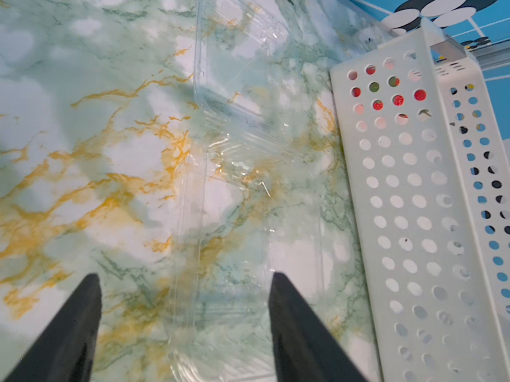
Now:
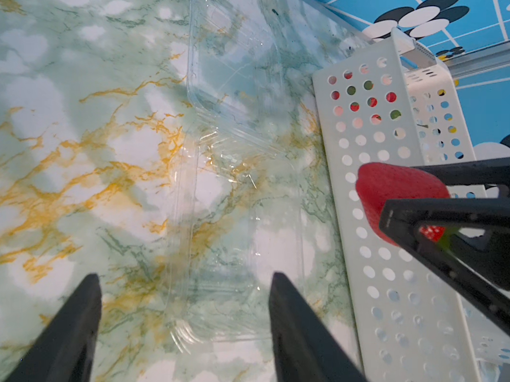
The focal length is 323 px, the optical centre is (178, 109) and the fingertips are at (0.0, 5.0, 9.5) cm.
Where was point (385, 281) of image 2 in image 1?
[410, 296]
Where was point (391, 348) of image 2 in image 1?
[416, 369]
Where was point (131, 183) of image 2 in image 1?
[130, 197]
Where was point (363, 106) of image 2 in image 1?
[387, 104]
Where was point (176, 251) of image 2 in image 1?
[182, 271]
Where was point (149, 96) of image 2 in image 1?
[151, 98]
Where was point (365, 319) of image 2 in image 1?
[388, 336]
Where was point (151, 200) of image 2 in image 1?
[154, 215]
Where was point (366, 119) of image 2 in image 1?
[390, 118]
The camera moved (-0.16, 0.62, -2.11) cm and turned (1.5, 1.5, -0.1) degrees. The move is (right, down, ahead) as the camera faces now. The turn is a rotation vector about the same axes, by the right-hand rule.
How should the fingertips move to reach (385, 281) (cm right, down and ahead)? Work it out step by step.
Same point in image 1: (410, 296)
Lens distortion: small
Corrected for the turn = (410, 296) rotated by (-1.5, -1.5, 0.1) degrees = (401, 304)
Shift in y = 304 - 281 = 23 px
Pixels from centre = 304 - 109 = 195 px
Depth = (focal length * move down - pixels from centre * move ahead) / shift = (323 * 0.62 - 195 * (-2.11)) / 23 = (200.26 - (-411.45)) / 23 = 611.71 / 23 = 26.6 cm
Right of the camera ~ 17.0 cm
Down from the camera ~ 13.4 cm
From the fingertips = (right, down, depth) - fingertips = (17.0, 13.4, 26.6) - (0.0, 5.0, 9.5) = (17.0, 8.4, 17.1) cm
Between the fingers? no
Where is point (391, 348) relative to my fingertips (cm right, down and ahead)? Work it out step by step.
Same point in image 1: (416, 369)
Lens distortion: small
Corrected for the turn = (416, 369) rotated by (-1.5, -1.5, 0.1) degrees = (408, 379)
Shift in y = 379 - 348 = 31 px
Pixels from centre = 379 - 109 = 270 px
Depth = (focal length * move down - pixels from centre * move ahead) / shift = (323 * 0.62 - 270 * (-2.11)) / 31 = (200.26 - (-569.7)) / 31 = 769.96 / 31 = 24.8 cm
Right of the camera ~ 16.3 cm
Down from the camera ~ 17.4 cm
From the fingertips = (right, down, depth) - fingertips = (16.3, 17.4, 24.8) - (0.0, 5.0, 9.5) = (16.3, 12.4, 15.3) cm
Between the fingers? no
